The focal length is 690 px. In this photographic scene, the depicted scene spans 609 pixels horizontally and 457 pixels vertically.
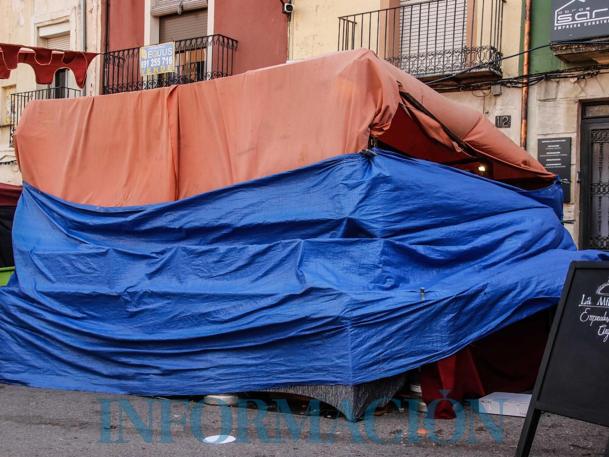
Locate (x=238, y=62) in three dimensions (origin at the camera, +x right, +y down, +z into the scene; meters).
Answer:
(-1.26, -3.16, 13.08)

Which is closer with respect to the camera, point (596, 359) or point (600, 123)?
point (596, 359)

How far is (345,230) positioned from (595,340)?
1962 mm

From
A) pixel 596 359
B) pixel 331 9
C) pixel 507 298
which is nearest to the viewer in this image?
pixel 596 359

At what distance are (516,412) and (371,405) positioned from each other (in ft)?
3.70

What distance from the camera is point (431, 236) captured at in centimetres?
536

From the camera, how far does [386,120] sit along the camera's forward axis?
5.23 m

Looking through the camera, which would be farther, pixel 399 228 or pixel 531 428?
pixel 399 228

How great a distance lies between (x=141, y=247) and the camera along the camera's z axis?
19.8ft

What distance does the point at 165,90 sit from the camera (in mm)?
6191

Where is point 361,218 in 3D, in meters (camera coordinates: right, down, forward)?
(0.42, -0.07, 5.09)

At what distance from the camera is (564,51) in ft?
32.0

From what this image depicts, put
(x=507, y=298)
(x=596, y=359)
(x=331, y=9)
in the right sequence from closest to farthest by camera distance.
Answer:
(x=596, y=359) < (x=507, y=298) < (x=331, y=9)

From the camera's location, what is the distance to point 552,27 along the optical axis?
9840mm

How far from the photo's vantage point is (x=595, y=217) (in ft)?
32.9

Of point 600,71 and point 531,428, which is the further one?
point 600,71

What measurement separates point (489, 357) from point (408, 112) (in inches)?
83.5

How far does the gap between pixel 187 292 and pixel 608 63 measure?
285 inches

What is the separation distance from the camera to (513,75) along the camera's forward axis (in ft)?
34.7

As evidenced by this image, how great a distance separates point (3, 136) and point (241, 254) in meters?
13.1

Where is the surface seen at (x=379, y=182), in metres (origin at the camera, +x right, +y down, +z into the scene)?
(0.56, -0.34, 5.12)

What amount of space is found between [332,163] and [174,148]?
1.65m

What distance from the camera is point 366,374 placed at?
15.5ft
